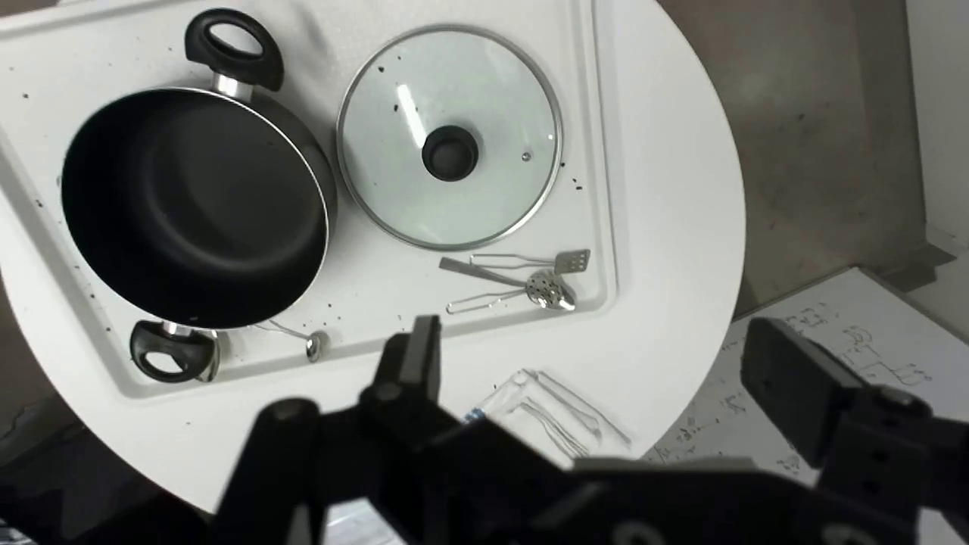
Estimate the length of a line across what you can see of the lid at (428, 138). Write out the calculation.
Actual span ≈ 24.4 cm
Edge pixels: (338, 138), (561, 138)
Span in the image = 561 − 338 = 223 px
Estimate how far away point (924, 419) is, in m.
0.115
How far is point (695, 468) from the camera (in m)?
0.098
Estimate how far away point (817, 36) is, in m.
1.245
